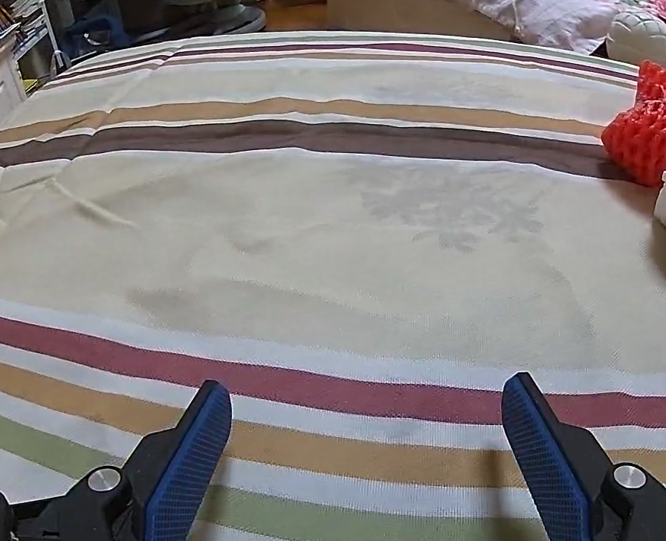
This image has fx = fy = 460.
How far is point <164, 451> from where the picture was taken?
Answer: About 8.6 centimetres
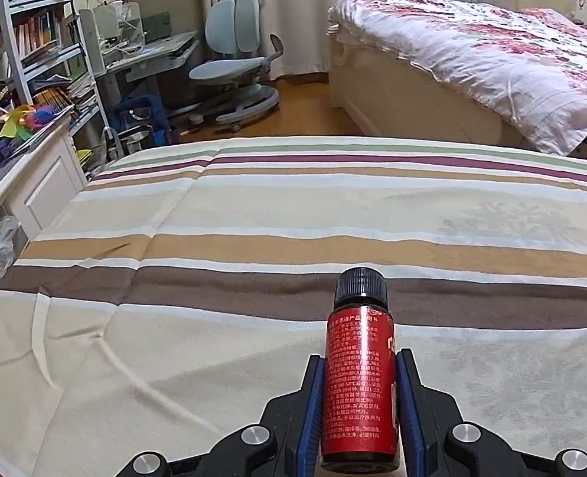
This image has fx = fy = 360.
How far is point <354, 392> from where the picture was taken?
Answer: About 9.4 centimetres
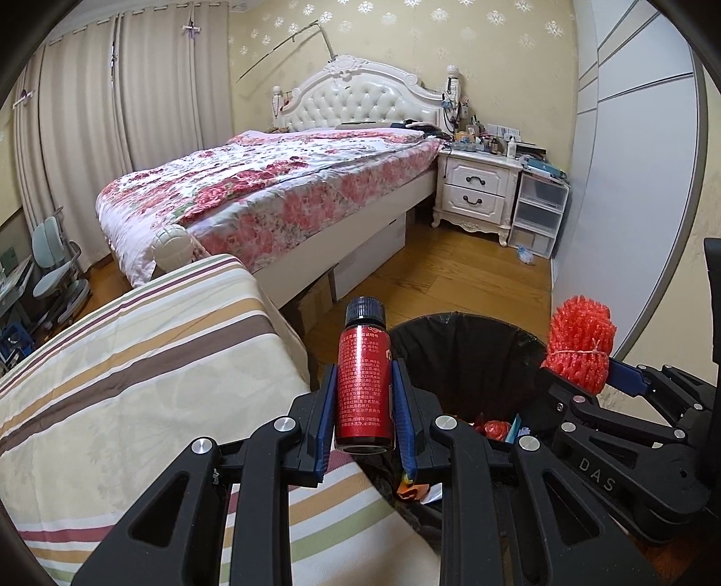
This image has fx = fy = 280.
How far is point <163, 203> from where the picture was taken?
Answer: About 60.5 centimetres
